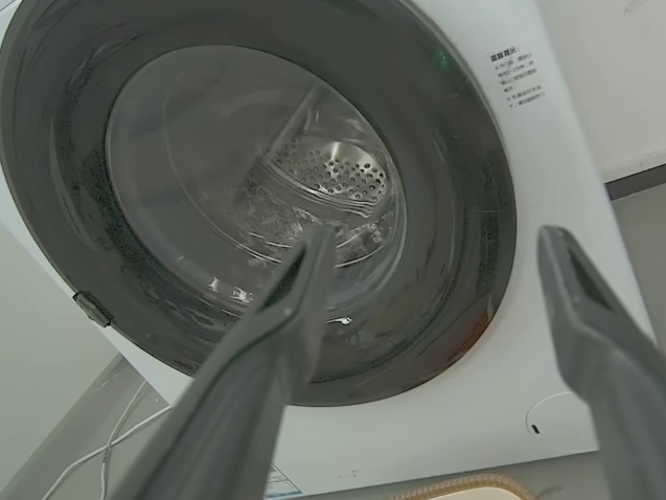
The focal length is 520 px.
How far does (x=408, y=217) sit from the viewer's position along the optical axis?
46.2cm

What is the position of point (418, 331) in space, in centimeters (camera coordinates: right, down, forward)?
(8.4, 8.0, 51.0)

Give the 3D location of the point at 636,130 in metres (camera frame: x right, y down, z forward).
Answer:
(0.582, -0.231, 0.906)

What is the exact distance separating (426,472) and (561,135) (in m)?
0.502

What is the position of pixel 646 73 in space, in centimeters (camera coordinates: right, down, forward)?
(56.9, -32.2, 84.5)

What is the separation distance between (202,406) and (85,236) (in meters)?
0.558

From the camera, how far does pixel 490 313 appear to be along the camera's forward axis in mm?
459

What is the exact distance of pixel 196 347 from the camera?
620mm

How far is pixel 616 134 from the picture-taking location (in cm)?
92.4

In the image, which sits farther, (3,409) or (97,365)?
(97,365)

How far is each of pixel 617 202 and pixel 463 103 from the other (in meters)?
0.797

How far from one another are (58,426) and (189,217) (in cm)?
99.4

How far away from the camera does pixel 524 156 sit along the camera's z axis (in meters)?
0.408

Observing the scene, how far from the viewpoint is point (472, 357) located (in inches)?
21.85

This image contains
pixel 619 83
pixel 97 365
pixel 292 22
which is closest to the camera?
pixel 292 22

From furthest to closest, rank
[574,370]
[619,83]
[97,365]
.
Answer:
[97,365] > [619,83] > [574,370]

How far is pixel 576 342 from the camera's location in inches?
3.21

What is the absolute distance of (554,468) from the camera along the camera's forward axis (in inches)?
25.16

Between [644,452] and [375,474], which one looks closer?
[644,452]

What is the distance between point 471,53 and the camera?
0.375m

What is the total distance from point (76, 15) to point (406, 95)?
26.4cm

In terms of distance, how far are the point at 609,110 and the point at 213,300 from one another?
0.783 meters

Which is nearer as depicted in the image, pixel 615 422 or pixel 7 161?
pixel 615 422
